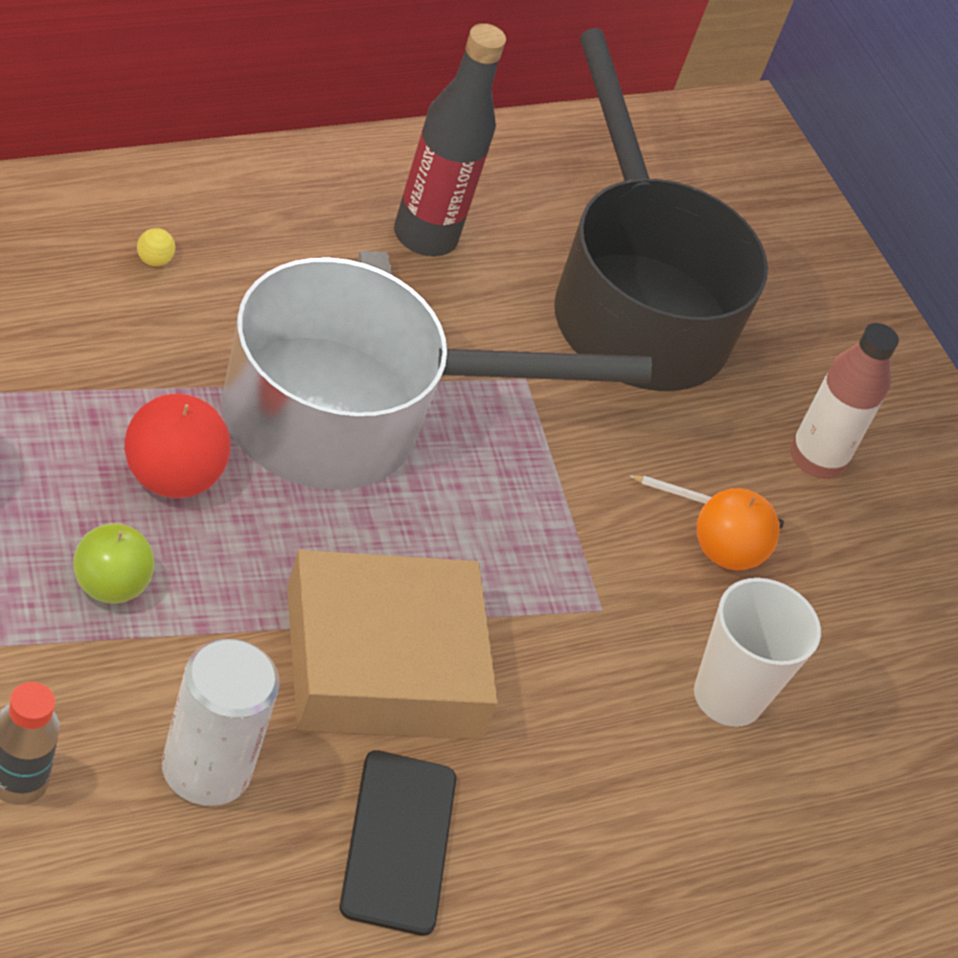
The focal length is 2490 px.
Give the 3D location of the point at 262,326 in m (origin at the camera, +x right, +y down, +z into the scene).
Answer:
(-0.179, -0.127, 2.063)

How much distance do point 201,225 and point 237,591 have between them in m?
0.40

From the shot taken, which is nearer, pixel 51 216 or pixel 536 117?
pixel 51 216

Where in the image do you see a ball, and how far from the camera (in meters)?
[156,247], 2.098 meters

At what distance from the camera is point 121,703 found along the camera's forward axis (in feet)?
6.01

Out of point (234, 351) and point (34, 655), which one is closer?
point (34, 655)

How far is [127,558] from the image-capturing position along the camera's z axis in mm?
1850

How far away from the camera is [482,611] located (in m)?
1.90

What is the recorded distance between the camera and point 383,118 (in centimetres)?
254.9

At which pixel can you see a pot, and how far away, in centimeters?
(357, 366), 209.8 centimeters

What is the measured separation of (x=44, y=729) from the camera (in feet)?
5.59

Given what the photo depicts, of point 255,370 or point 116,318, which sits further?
point 116,318

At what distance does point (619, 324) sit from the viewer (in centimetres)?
212.1

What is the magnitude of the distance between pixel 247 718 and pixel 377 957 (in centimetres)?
19.7

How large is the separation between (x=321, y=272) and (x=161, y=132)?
1.519 feet

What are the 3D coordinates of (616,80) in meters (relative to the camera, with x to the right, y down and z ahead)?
(0.124, -0.360, 2.249)

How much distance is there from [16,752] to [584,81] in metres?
1.18

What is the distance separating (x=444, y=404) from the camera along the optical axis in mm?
2099

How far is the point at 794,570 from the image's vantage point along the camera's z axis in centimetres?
207.5
